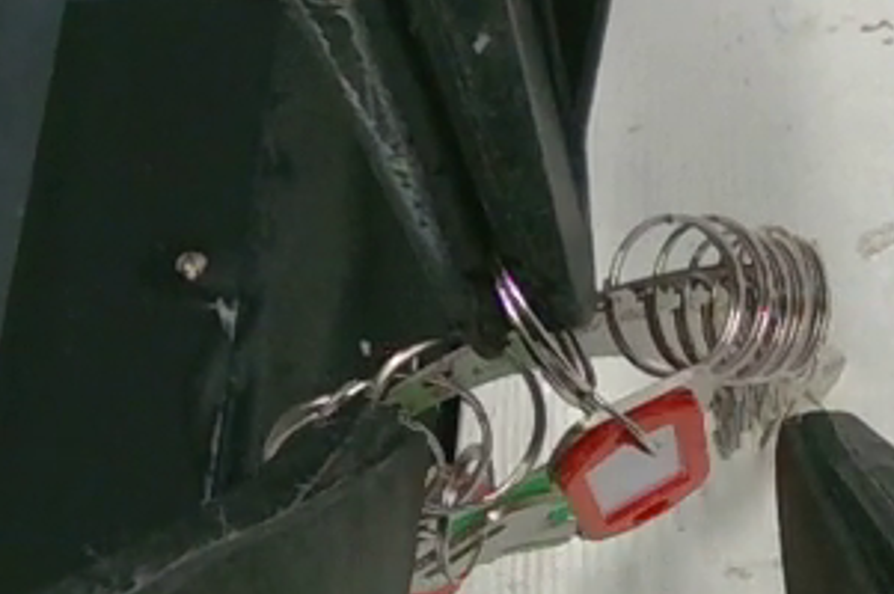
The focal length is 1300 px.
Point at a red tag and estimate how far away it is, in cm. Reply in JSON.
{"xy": [622, 482], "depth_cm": 15.8}
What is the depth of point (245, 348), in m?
0.353
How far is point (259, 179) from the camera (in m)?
0.368
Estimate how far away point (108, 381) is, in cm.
35.6
